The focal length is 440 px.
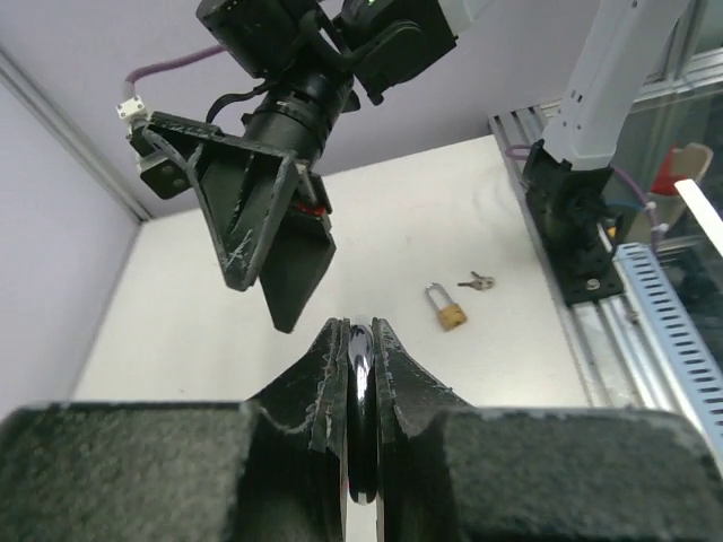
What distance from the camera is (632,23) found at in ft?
1.183

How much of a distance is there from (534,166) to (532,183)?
0.021m

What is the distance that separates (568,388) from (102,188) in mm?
870

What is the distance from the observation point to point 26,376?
63.6 centimetres

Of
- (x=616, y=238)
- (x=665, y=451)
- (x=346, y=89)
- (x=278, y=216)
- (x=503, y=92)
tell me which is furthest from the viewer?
(x=503, y=92)

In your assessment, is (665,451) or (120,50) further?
(120,50)

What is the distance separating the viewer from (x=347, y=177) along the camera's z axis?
79.8 cm

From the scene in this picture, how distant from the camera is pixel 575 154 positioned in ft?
1.470

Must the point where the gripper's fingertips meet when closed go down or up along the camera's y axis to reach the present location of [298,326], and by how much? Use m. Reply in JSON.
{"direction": "down", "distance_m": 0.054}

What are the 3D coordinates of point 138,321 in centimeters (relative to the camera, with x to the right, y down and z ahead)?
(-37.0, 7.6, 72.8)

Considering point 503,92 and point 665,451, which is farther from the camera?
point 503,92

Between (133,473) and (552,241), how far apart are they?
59.5cm

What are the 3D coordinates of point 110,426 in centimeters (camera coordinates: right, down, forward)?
(-1.9, 1.1, 3.3)

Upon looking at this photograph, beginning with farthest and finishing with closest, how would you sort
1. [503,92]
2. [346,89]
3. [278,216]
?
1. [503,92]
2. [346,89]
3. [278,216]

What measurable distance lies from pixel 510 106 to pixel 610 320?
0.443 metres

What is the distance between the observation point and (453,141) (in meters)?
0.830

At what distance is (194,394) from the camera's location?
1.986 ft

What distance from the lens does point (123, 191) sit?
88.1 centimetres

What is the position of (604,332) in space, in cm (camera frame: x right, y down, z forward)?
(27.6, 6.5, 50.0)

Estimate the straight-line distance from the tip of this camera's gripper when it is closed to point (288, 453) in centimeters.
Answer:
10.4

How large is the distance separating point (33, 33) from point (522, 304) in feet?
2.645

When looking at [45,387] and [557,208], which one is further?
[45,387]

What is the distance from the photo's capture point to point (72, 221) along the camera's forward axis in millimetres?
771

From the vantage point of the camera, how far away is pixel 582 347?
49.5cm

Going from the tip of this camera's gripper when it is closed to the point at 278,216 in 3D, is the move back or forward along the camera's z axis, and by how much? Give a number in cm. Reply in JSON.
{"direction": "forward", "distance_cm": 10.4}

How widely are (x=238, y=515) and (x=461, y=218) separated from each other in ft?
2.142

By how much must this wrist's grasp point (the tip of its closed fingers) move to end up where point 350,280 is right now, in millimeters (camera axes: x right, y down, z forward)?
(-16, -11, 501)
